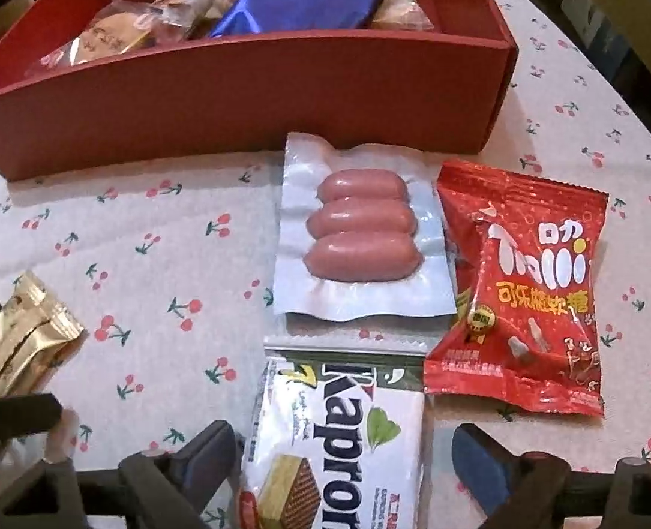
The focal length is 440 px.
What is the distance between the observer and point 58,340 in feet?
0.554

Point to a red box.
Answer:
(231, 90)

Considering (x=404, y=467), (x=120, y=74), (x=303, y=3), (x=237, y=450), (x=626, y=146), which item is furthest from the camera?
(x=626, y=146)

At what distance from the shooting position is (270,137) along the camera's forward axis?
8.27 inches

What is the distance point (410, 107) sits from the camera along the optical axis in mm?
188

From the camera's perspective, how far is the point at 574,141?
219 millimetres

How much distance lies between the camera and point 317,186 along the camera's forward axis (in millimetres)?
195

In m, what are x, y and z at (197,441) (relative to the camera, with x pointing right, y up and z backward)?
(-0.035, -0.047, -0.110)

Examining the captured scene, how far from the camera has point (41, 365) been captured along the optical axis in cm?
16.5

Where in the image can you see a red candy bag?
[525,294]

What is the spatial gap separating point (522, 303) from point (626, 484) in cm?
9.0

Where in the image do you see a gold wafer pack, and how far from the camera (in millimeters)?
(18,342), 163 millimeters

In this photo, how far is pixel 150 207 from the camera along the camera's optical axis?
20.6 cm

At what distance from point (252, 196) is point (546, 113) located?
174 millimetres

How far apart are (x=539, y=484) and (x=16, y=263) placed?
0.245 metres

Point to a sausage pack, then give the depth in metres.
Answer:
(363,234), 0.177 metres

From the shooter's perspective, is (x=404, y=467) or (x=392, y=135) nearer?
(x=404, y=467)

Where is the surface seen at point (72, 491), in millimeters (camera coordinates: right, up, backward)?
(-48, -40, -65)

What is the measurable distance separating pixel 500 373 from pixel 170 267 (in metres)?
0.142

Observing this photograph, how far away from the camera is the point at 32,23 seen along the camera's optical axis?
0.224 m

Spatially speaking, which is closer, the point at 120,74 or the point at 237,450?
the point at 237,450
